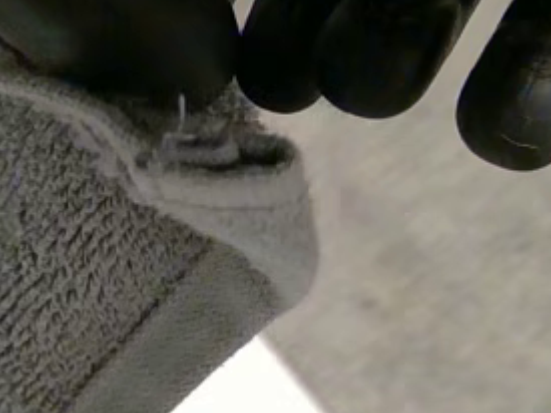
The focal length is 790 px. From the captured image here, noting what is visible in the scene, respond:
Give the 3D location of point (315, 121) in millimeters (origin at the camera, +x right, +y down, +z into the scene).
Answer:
(37, -79, 728)

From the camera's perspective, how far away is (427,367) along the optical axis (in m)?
0.73

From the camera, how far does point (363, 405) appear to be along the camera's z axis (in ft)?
2.50

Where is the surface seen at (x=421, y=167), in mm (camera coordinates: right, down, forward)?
(130, -35, 703)

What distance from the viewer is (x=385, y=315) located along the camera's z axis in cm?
73.8

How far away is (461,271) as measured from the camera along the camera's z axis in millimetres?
709

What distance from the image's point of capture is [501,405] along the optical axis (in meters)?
0.72

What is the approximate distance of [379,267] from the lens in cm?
73.2

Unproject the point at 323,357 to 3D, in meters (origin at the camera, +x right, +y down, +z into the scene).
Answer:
(0.046, 0.144, 0.765)

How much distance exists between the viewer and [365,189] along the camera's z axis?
0.72 metres

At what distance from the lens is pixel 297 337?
77.0 centimetres

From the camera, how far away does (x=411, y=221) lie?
715 millimetres
